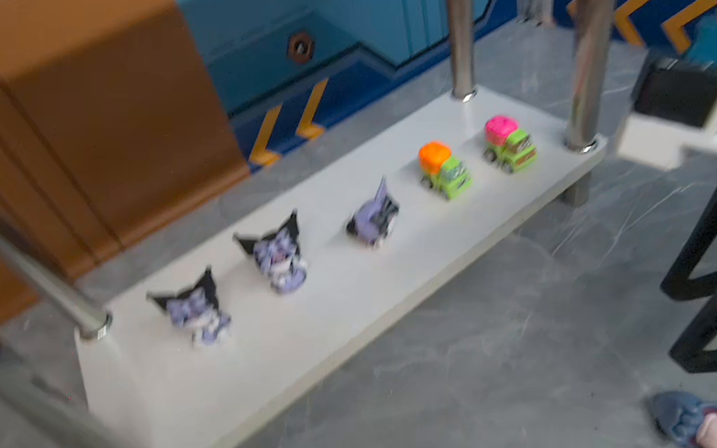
### What depth would a depth sensor at the camera report for the spot at (x=648, y=275) in inches? Use a full sentence.
Seen from the camera, the spot at (x=648, y=275) lies at a depth of 16.3in.

### Now find how far the spot at (x=648, y=275) is from the spot at (x=225, y=102). Report lengths in inches. Use a full sentence.
The vector from the spot at (x=225, y=102) to the spot at (x=648, y=275) has a length of 20.9in.

### What's the depth to the spot at (x=225, y=102) in inches? Use a full sentence.
By my estimate, the spot at (x=225, y=102) is 25.1in from the camera.

### What depth does the camera see the spot at (x=545, y=200) at in inches? Use a full sentence.
The range from the camera to the spot at (x=545, y=200) is 16.8in.

### How far apart, point to point, are the spot at (x=238, y=257) and the spot at (x=538, y=61) in inches? Use a full sentence.
distance from the spot at (x=238, y=257) to the spot at (x=538, y=61) is roughly 21.3in

### In this image, is the spot at (x=8, y=427) over 9in away from the camera?
Yes.

